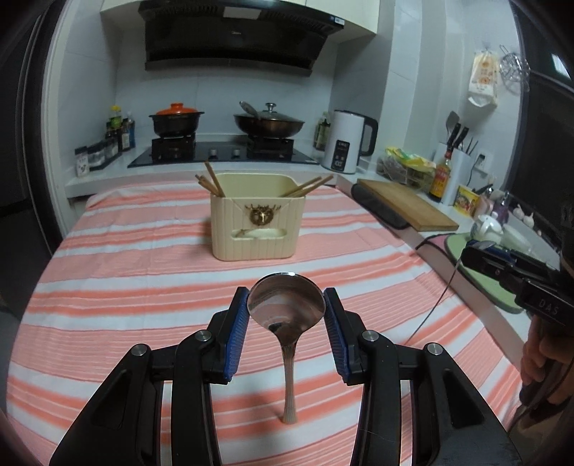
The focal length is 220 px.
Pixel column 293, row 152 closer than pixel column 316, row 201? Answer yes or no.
No.
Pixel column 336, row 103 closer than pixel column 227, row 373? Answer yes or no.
No.
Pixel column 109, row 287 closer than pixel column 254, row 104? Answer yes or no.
Yes.
